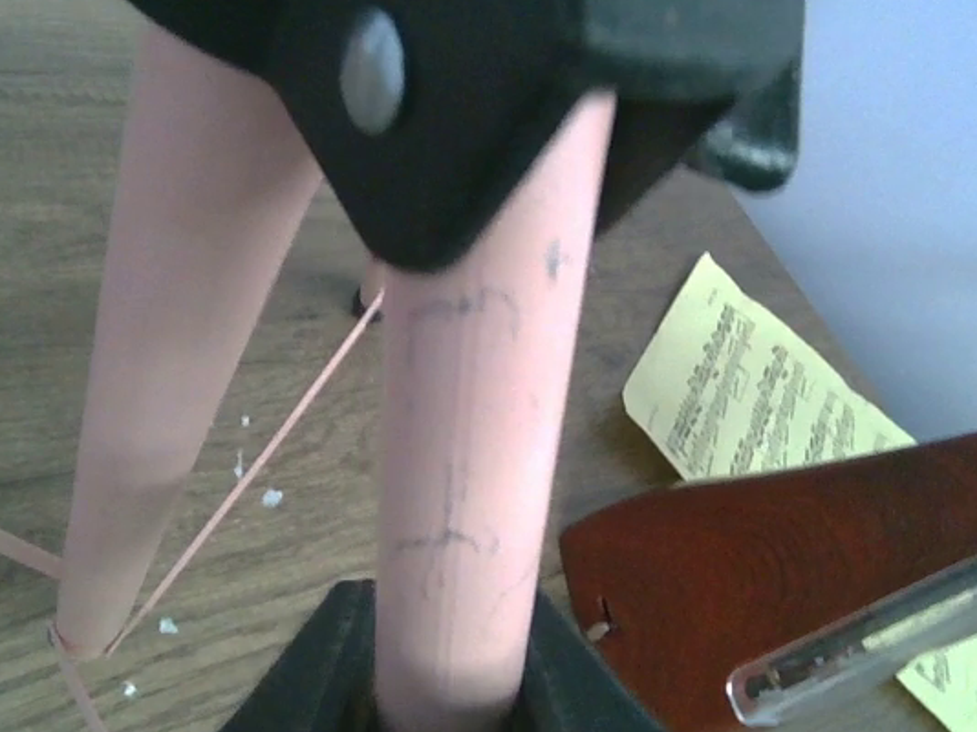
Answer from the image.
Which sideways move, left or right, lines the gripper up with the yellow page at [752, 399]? Right
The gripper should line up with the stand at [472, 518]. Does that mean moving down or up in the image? Up
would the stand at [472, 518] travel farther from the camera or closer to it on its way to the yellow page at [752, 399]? Farther
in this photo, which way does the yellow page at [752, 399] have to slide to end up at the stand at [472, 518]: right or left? Left
